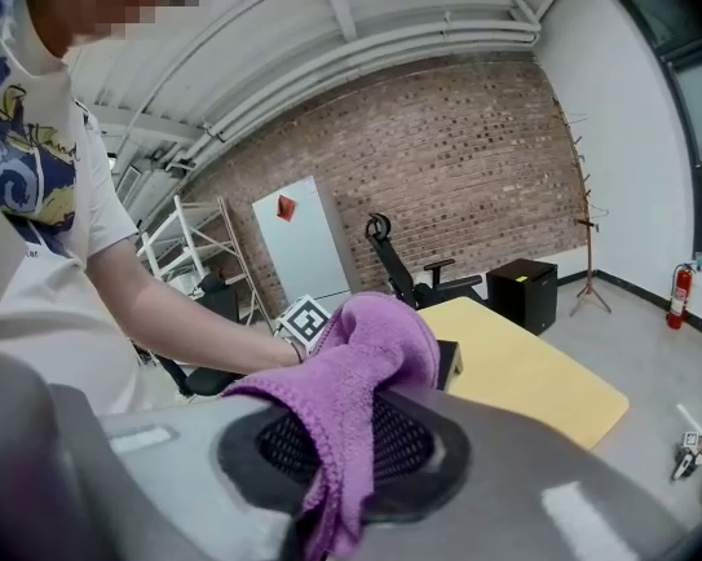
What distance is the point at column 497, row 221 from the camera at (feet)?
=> About 4.9 feet.
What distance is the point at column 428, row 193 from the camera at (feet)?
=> About 5.1 feet.
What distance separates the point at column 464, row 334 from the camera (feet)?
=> About 1.6 feet.
